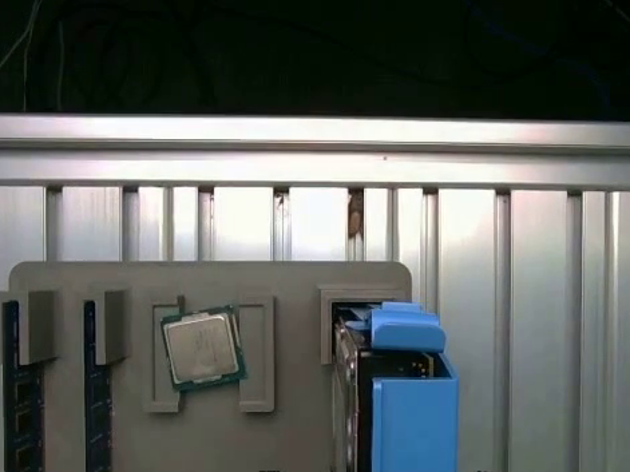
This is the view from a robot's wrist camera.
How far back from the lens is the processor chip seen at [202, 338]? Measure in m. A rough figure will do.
0.26m
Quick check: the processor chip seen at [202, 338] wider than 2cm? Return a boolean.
true
